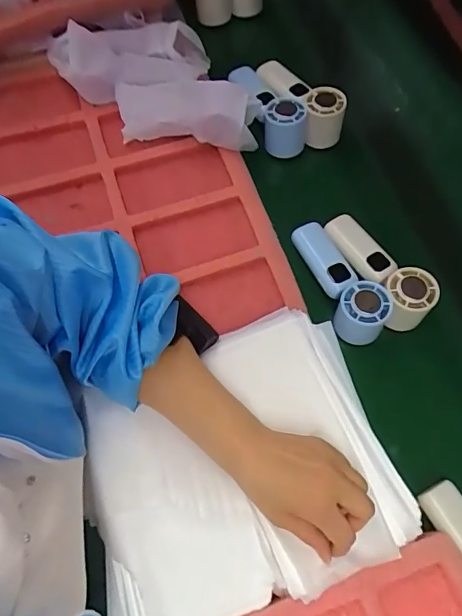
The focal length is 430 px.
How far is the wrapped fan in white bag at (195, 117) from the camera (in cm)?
54.1
